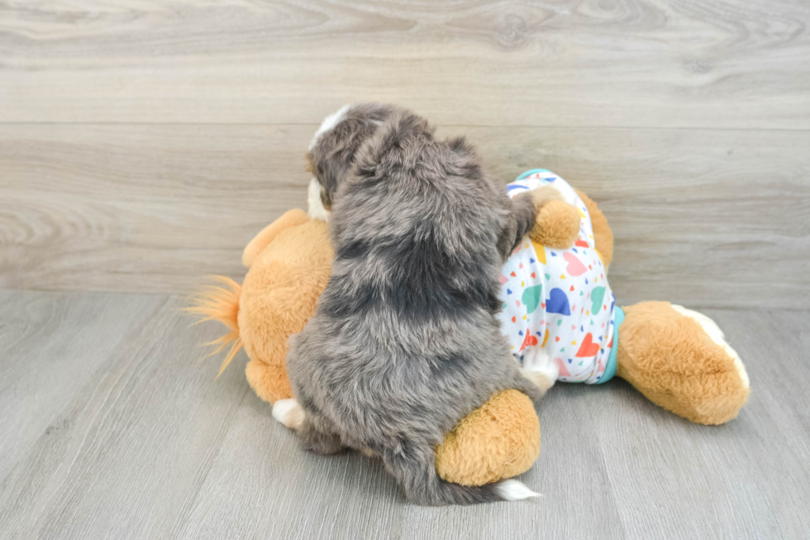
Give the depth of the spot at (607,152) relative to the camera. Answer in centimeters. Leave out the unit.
61.6
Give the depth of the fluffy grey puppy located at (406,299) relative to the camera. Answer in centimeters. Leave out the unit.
45.7
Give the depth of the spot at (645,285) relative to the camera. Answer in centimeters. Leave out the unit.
67.9
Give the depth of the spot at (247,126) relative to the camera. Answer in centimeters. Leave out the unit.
63.3
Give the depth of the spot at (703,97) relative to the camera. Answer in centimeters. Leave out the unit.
58.9
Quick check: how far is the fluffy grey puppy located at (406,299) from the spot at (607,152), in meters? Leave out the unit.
0.267
